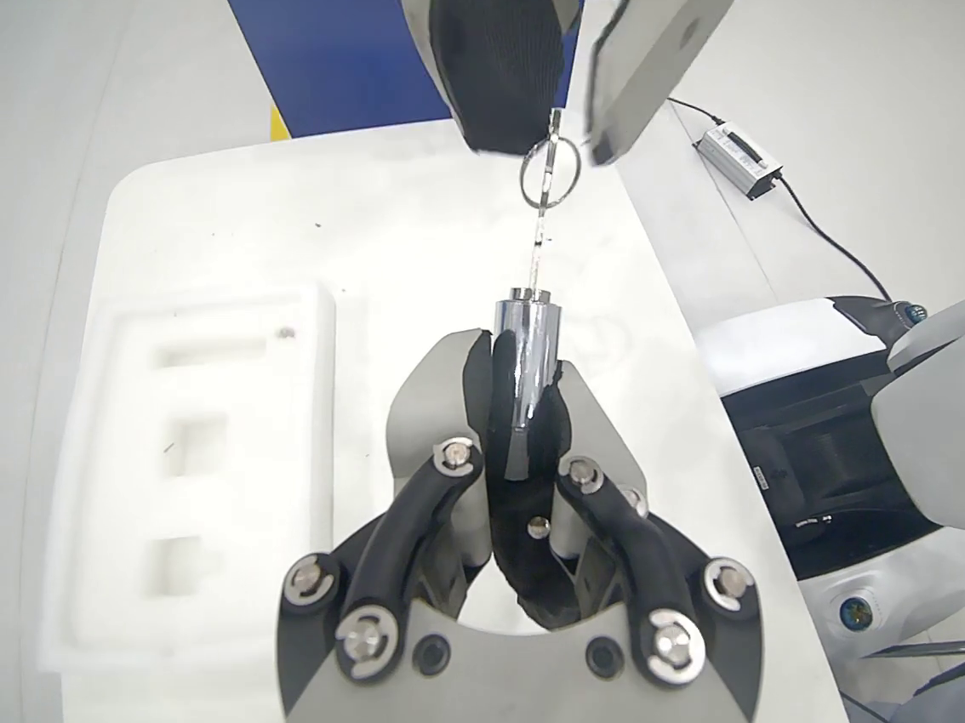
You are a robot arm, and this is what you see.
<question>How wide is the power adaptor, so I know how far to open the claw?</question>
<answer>150 millimetres.</answer>
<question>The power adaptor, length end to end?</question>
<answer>284 millimetres.</answer>
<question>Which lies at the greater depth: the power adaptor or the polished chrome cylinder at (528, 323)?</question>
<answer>The power adaptor.</answer>
